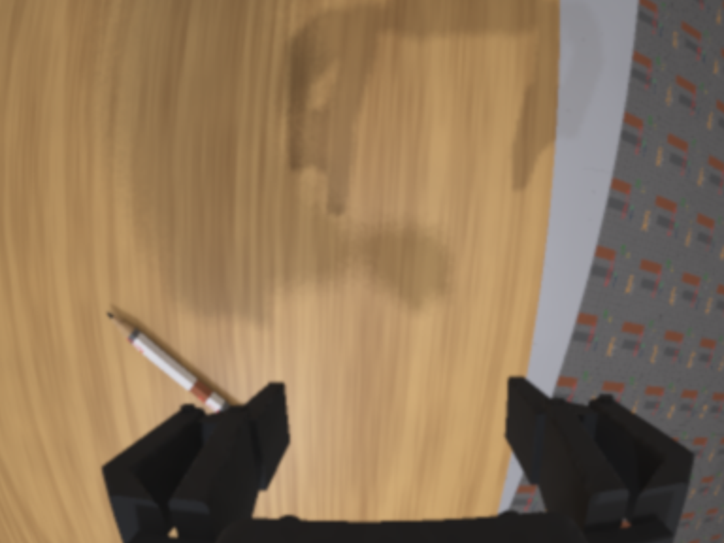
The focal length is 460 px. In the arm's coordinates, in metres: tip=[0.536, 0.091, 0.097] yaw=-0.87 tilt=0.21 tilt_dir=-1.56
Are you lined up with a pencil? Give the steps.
Pencil: pixel (170, 366)
Where the gripper would land: (365, 323)
Error right in the image ≈ -0.103 m
Error up in the image ≈ -0.014 m
Image right, in the arm's axes = (cos(yaw), sin(yaw)) = (cos(-0.87), sin(-0.87)) = (0.645, -0.764)
Image up, in the arm's axes = (-sin(yaw), cos(yaw)) = (0.764, 0.645)
Move = error right * image right + error up * image up = -0.103 * (0.645, -0.764) + (-0.014) * (0.764, 0.645) = (-0.077, 0.070) m
Target = tip + move = (0.536, 0.091) + (-0.077, 0.070) = (0.459, 0.161) m
Length of the move = sqrt((-0.077)^2 + 0.070^2) = 0.104 m
Lined up (within 0.02 m)? 0.104 >= 0.02, so no
